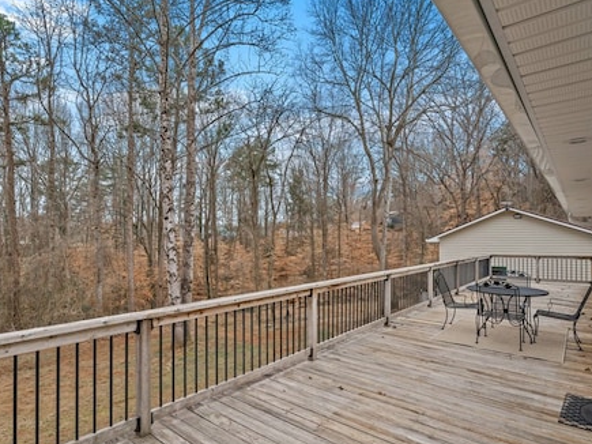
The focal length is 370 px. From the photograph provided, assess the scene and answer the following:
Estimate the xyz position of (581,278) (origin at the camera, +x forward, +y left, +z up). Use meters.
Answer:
(13.01, -9.22, -1.85)

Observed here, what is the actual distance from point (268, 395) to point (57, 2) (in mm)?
10382

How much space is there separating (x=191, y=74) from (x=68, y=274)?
21.2ft

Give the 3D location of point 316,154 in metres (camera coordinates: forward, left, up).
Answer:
(16.49, -0.81, 2.94)

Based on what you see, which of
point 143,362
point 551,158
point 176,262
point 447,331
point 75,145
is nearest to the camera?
point 143,362

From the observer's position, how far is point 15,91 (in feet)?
30.5

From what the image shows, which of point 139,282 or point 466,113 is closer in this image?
point 139,282

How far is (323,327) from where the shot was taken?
18.6 feet

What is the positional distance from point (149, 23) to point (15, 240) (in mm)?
6651

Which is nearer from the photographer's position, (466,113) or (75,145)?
(75,145)

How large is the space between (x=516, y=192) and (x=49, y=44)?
2064 cm

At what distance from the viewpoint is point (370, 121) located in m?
13.3

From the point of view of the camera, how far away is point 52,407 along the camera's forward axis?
215 inches

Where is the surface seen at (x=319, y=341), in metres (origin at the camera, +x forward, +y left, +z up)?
(4.98, -0.29, -1.59)

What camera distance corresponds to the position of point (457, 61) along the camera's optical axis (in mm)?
12174

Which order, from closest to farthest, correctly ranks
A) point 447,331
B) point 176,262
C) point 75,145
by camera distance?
point 447,331
point 176,262
point 75,145

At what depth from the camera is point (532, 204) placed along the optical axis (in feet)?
63.4

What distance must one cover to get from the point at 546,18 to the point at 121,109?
38.9 ft

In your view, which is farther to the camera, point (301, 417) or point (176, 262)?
point (176, 262)

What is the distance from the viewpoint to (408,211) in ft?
66.0

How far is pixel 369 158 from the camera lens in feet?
43.7

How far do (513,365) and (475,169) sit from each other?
16053 mm

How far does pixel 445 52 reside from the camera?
1183 centimetres
